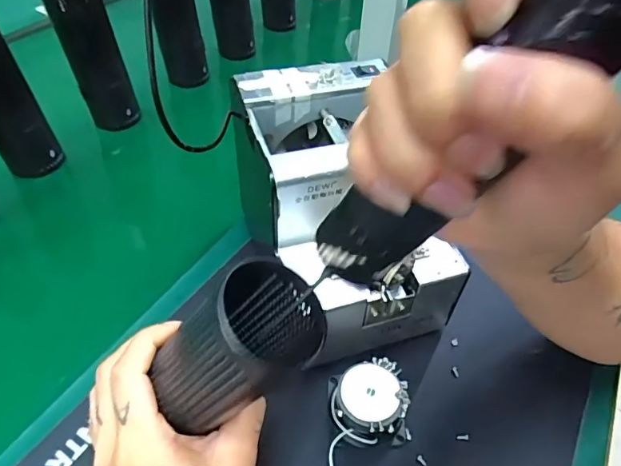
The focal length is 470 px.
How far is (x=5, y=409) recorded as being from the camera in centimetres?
48.2

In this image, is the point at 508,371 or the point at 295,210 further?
the point at 508,371

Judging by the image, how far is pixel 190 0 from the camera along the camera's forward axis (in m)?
0.596

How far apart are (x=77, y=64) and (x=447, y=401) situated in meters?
0.504

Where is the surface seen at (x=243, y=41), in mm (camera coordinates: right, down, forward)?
(-100, -289, 709)

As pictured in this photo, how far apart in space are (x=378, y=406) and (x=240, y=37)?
0.586m

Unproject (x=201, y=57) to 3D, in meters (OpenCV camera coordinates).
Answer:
(-0.148, -0.239, 0.644)

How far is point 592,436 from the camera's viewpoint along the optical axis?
0.335 metres

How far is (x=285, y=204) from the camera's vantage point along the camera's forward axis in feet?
0.981

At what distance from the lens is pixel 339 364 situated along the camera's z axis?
1.180 ft

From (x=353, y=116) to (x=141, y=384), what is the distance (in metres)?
0.242

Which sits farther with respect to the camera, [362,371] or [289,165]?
[362,371]

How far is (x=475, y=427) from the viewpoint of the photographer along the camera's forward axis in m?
0.332

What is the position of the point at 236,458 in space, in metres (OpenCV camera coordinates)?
(-0.039, 0.118, 0.252)

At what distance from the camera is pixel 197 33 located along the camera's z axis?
629 millimetres

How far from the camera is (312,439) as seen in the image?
318mm

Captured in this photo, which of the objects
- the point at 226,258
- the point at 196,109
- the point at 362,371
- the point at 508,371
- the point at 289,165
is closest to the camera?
the point at 289,165

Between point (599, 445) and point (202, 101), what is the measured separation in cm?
59.9

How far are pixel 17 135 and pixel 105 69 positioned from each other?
4.58 inches

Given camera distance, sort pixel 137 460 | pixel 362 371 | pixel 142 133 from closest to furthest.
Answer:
pixel 137 460 < pixel 362 371 < pixel 142 133

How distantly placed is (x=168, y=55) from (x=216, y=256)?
337 millimetres

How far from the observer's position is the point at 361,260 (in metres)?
0.176
